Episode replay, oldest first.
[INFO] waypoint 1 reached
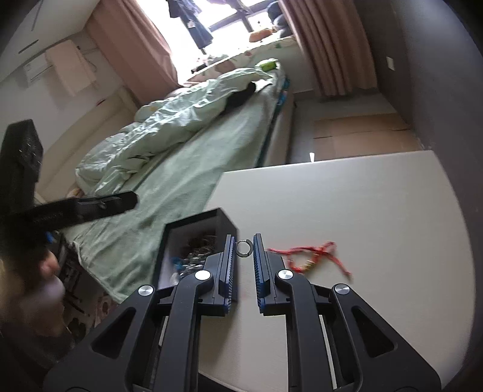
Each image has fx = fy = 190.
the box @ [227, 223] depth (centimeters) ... 25
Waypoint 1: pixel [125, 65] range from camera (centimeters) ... 154
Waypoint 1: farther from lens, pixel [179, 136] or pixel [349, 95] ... pixel [349, 95]
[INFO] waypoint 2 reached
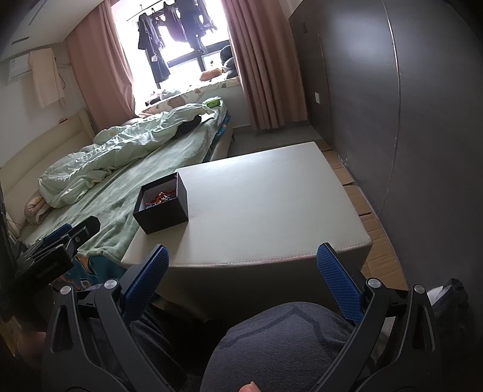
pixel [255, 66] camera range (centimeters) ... 144
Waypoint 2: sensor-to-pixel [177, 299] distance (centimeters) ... 35
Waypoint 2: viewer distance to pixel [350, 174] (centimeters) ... 102
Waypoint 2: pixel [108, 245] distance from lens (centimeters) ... 36
